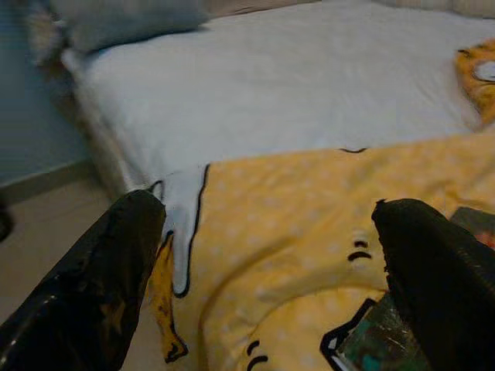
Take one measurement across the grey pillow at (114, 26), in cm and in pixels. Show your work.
Real span ≈ 35.5 cm
Endpoints: (65, 26), (197, 26)
Apparent span = 197 − 65 = 132 px
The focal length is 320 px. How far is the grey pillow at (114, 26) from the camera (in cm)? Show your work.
Depth = focal length × real span ÷ apparent span = 320 × 35.5 ÷ 132 = 86.1 cm
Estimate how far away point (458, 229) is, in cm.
7.4
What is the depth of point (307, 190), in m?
0.352
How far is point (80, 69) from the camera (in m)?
0.871
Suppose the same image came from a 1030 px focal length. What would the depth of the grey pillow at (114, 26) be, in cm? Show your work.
Depth = focal length × real span ÷ apparent span = 1030 × 35.5 ÷ 132 = 277.0 cm
